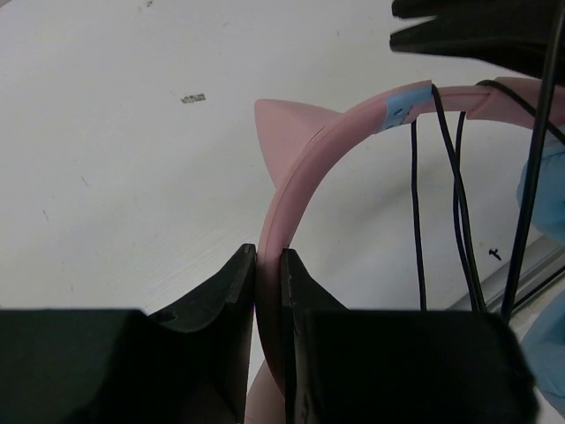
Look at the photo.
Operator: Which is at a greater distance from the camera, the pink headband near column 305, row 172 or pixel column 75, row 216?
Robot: Pixel column 75, row 216 sits farther back.
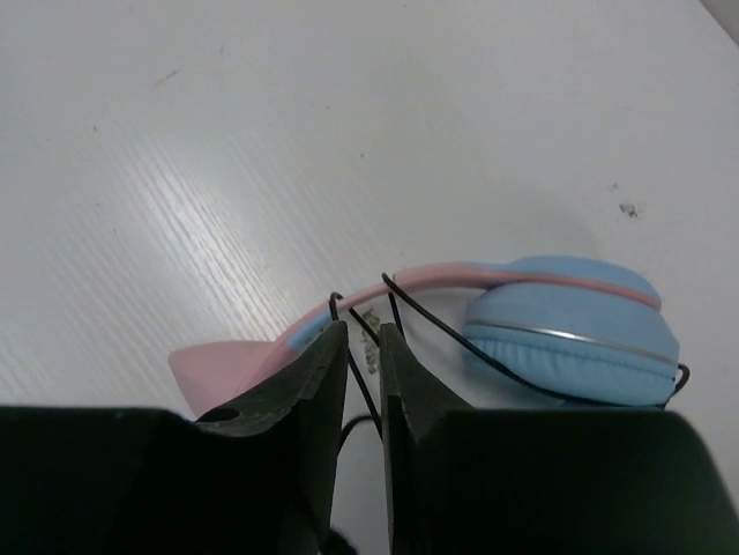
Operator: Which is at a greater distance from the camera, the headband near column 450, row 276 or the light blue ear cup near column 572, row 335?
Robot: The headband sits farther back.
